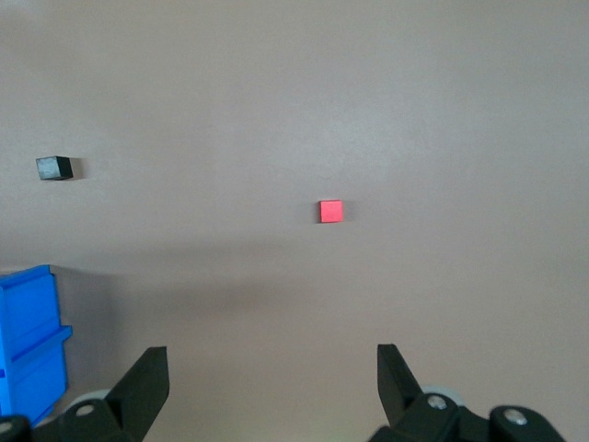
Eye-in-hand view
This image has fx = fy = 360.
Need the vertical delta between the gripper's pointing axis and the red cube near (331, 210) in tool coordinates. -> up 2.9 cm
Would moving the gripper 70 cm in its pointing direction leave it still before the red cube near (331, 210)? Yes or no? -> no
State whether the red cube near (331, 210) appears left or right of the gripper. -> right
